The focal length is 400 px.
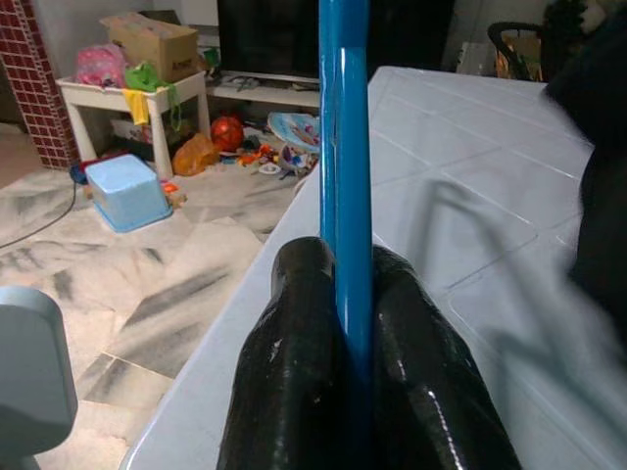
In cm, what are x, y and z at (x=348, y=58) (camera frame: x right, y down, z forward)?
(0.7, -3.9, 8.8)

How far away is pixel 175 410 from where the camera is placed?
0.483 feet

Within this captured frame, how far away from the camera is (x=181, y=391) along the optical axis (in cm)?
15.4

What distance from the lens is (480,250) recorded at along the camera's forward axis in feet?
0.827

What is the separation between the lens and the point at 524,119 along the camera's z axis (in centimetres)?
51.6

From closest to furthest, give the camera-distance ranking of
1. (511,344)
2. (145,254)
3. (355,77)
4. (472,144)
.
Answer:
(355,77), (511,344), (472,144), (145,254)

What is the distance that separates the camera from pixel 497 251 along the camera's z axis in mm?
252

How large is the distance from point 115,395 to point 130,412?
7.0cm

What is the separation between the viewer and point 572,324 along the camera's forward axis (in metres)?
0.201

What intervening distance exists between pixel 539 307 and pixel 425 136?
0.867ft

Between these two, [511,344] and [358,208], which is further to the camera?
[511,344]

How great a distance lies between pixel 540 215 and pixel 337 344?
0.935 feet

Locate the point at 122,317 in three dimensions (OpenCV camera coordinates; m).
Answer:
(-0.559, 0.247, 1.155)

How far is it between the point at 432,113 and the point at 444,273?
34.2cm

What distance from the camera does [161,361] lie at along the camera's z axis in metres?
1.029

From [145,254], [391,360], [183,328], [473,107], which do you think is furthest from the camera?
[145,254]

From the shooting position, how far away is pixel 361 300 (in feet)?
0.228

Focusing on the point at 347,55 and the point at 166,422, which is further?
the point at 166,422

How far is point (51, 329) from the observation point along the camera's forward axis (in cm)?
35.7

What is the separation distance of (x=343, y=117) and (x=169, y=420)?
0.409ft

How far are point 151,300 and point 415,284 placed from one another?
4.161 ft

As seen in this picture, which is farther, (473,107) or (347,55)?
(473,107)

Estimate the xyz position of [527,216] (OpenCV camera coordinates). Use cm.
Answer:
(15.8, -1.2, 29.2)
